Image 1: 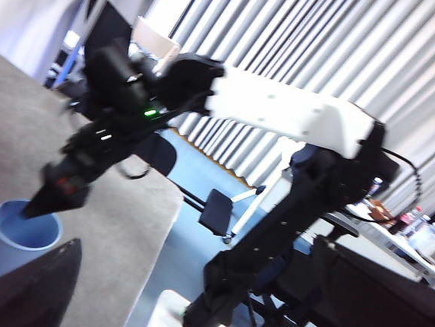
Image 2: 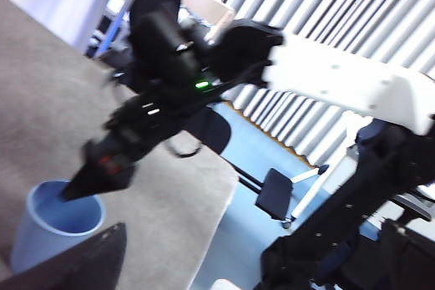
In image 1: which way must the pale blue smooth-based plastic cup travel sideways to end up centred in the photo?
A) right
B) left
A
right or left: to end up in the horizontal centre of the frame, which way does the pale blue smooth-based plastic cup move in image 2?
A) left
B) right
B
